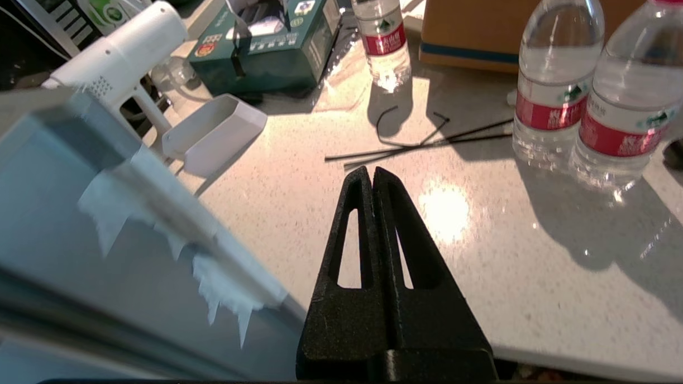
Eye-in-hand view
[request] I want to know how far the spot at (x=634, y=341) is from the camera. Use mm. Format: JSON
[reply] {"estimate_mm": 307}
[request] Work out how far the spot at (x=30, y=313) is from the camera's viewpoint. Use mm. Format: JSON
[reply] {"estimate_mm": 125}
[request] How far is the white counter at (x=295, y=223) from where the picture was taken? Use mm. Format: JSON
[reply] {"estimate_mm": 478}
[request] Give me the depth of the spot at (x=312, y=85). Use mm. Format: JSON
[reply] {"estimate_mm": 636}
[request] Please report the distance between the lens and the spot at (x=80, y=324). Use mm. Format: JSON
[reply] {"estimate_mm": 139}
